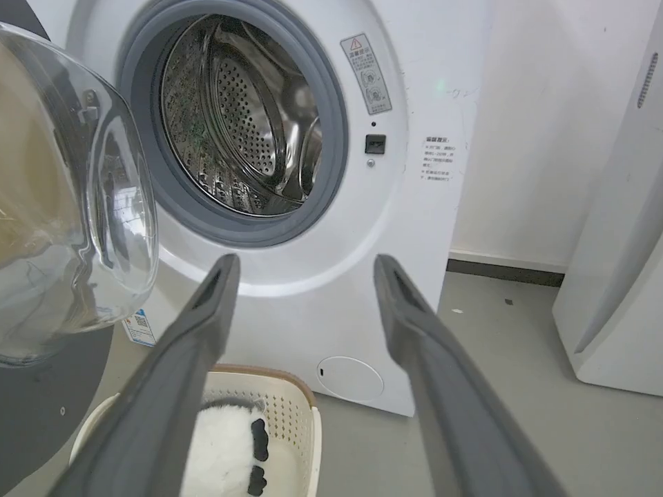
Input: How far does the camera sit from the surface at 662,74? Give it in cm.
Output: ~49.3 centimeters
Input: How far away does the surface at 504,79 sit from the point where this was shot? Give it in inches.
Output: ~28.7 inches
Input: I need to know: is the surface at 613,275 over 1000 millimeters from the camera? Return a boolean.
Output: False
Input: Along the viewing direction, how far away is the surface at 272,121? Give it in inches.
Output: ~30.8 inches
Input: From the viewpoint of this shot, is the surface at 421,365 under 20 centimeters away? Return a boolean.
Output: True
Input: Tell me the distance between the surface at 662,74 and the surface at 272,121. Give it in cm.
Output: ~67.6 centimeters
